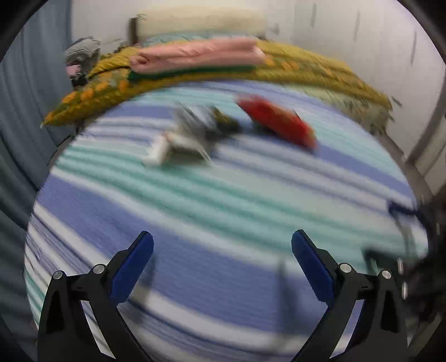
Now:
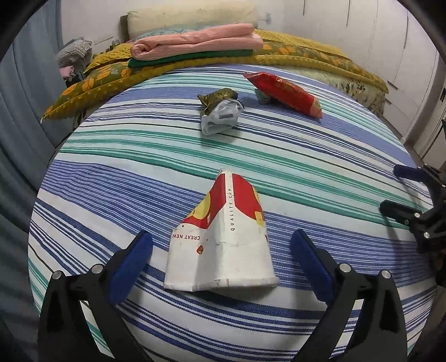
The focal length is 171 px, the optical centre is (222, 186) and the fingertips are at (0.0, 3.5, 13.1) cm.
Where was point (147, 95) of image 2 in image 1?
[141, 114]
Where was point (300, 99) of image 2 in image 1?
[294, 130]
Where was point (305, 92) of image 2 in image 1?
[301, 123]
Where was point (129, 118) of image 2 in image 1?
[121, 139]
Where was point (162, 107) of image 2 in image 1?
[154, 129]
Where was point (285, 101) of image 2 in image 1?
[278, 131]
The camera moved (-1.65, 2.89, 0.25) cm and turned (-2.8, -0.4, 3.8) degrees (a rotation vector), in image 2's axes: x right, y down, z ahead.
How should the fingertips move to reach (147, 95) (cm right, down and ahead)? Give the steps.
Match in image 1: (141, 114)
Lens distortion: too large to triangulate
Depth ≈ 25.2 cm
Right of the camera ≈ -13.3 cm
Down from the camera ≈ -16.1 cm
Offset = (right, down, depth) - fingertips = (-13.3, -16.1, 25.2) - (0.0, 3.5, 13.1) = (-13.3, -19.6, 12.1) cm
Between the fingers? no
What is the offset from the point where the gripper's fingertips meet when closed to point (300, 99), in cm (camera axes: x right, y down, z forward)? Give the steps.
Match in image 1: (294, 130)
Lens distortion: too large to triangulate
Depth ≈ 19.9 cm
Right of the camera ≈ 10.9 cm
Down from the camera ≈ -12.2 cm
Offset = (right, down, depth) - fingertips = (10.9, -12.2, 19.9) - (0.0, 3.5, 13.1) = (10.9, -15.7, 6.8) cm
Between the fingers? no
